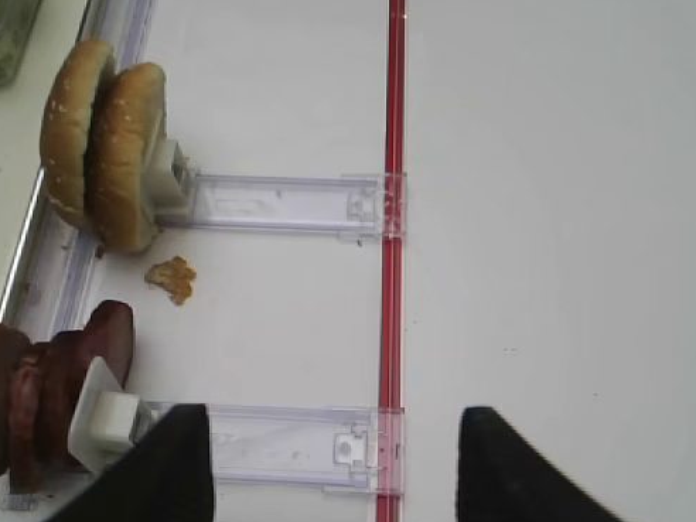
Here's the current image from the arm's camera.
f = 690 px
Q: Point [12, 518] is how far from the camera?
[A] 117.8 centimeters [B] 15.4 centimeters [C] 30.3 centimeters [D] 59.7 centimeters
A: C
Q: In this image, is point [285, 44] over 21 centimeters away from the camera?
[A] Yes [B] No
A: A
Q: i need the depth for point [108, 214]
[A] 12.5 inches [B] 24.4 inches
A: A
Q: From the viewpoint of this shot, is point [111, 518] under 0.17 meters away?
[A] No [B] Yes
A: B
